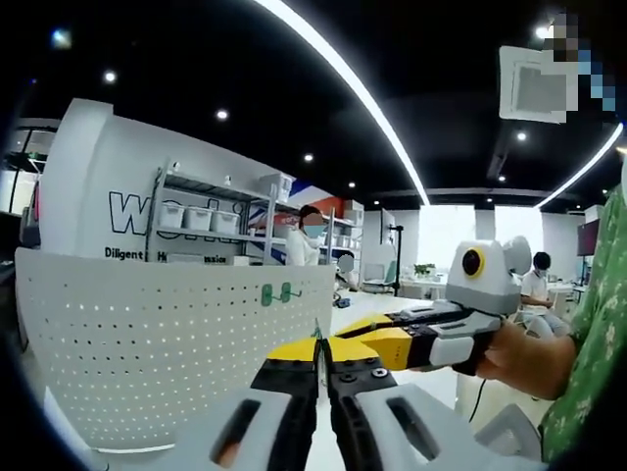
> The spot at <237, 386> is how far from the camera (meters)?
I'd estimate 0.3 m.
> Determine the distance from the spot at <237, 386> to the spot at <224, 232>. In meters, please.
roughly 2.1 m
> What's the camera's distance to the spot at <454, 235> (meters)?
The spot at <454, 235> sits about 5.0 m away.
